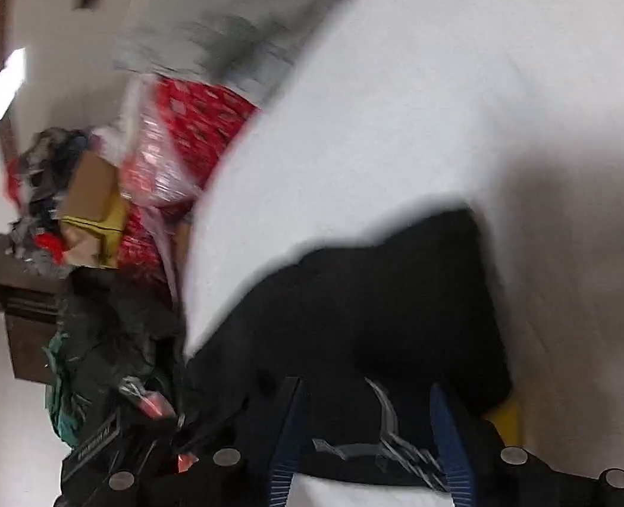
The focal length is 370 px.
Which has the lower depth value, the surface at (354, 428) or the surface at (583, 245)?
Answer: surface at (583, 245)
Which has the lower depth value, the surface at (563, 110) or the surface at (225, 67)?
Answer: surface at (563, 110)
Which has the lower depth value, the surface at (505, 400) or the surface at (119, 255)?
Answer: surface at (505, 400)
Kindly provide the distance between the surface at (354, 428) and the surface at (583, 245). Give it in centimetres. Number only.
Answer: 12.7
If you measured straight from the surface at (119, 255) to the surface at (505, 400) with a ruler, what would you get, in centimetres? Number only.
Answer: 117.0
